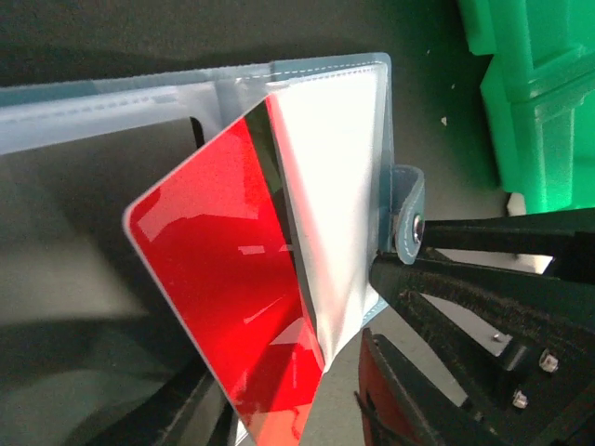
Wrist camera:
When the red-and-white credit card at 223,279 and the point at 349,376 are compared by camera distance, the farther is the point at 349,376.
Depth comparison of the point at 8,318 and the point at 384,86: the farther is the point at 384,86.
From where the picture was taken, the point at 283,91 is about 90 millimetres away.
The point at 163,237 has a depth from the camera of 62 millimetres.
As the crow flies, the red-and-white credit card at 223,279 to the point at 283,91 is 48 millimetres.
The camera depth at the point at 350,17 is 119 millimetres.
The straight-line distance between the point at 350,17 and the point at 8,318 is 123 millimetres.
Measured in 3D, the distance from the point at 349,376 to the point at 384,86 is 120 millimetres.
